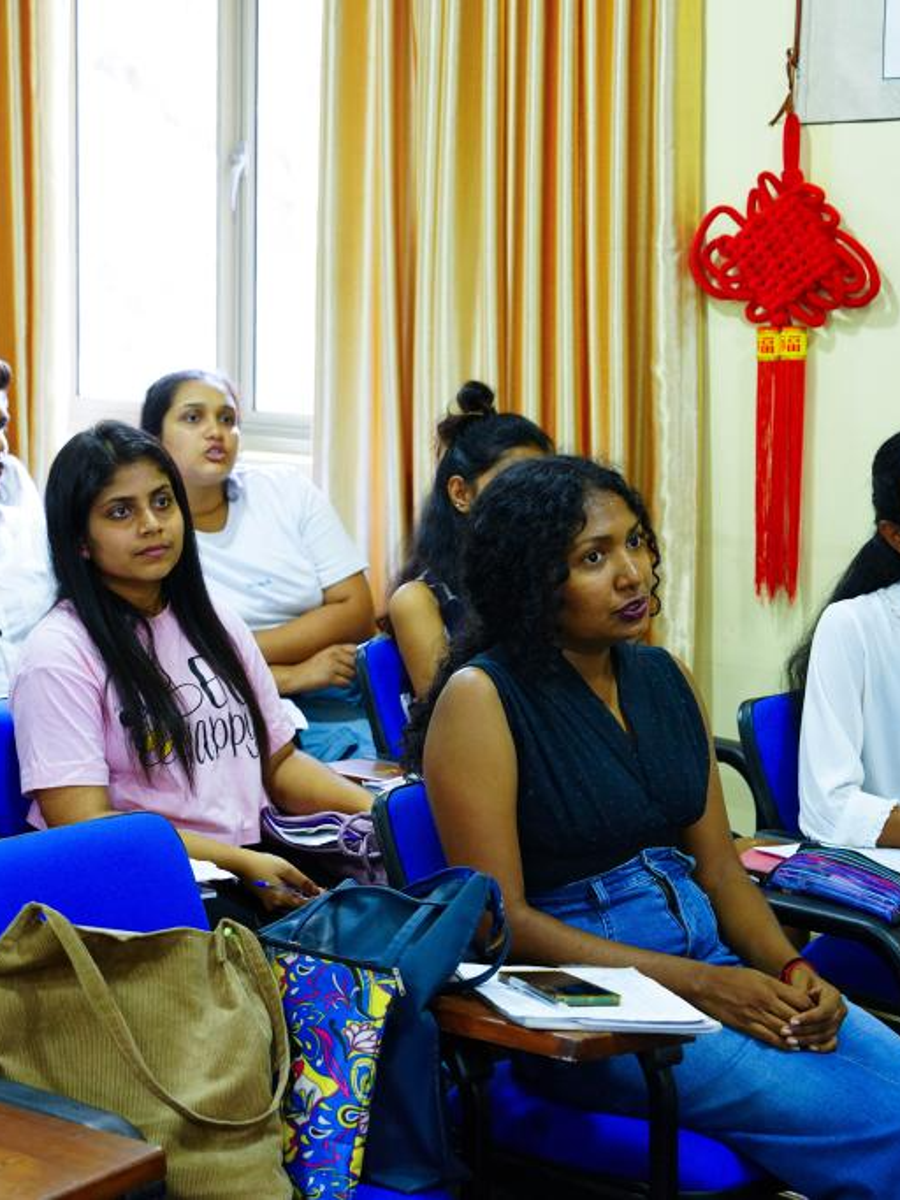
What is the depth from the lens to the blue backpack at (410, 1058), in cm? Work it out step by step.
Opposite edges: (381, 885), (381, 1184)
Physical size across the view ≈ 32.5 cm
Apparent size = 1184 - 885 = 299 px
Focal length ≈ 1880 px
Depth = focal length × physical size / apparent size = 1880 × 32.5 / 299 = 204.3 cm
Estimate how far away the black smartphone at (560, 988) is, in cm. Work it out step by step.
Opposite edges: (499, 974), (620, 998)
Physical size across the view ≈ 13.8 cm
Apparent size = √((620 - 499)² + (998 - 974)²) = 123 px
Depth = focal length × physical size / apparent size = 1880 × 13.8 / 123 = 210.9 cm
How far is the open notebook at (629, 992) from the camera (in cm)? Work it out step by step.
Opposite edges: (474, 991), (721, 1028)
Physical size across the view ≈ 27.1 cm
Apparent size = √((721 - 474)² + (1028 - 991)²) = 250 px
Depth = focal length × physical size / apparent size = 1880 × 27.1 / 250 = 203.8 cm
